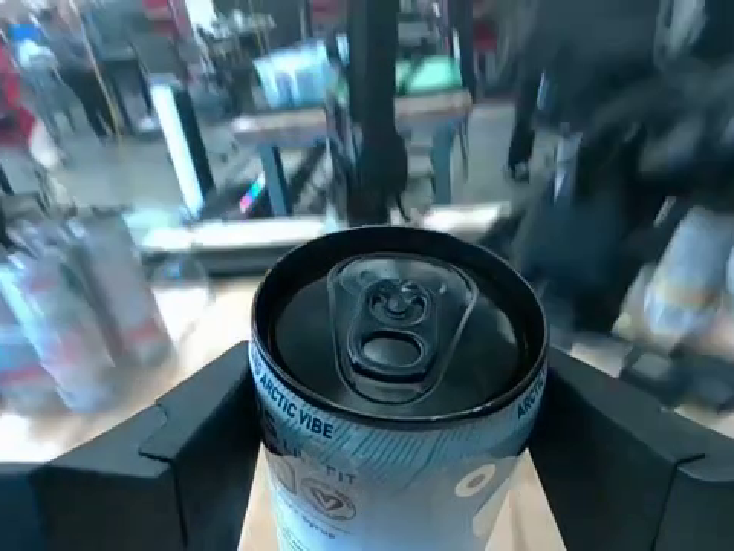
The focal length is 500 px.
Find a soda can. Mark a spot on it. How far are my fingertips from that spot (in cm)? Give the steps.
Where the fingertips would meet: pixel (399, 367), depth ≈ 11.0 cm
Soda can: pixel (46, 299), depth ≈ 41.3 cm
Forward = object depth − fingertip depth = 41.3 − 11.0 = 30.3 cm
Right of the fingertips ≈ -26.8 cm
Down from the fingertips ≈ -0.3 cm
Total distance = √(forward² + right² + down²) = √(30.3² + (-26.8)² + (-0.3)²) = 40.5 cm
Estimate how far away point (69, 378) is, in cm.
44.8
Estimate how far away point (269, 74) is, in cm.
181.4
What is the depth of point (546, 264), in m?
0.230
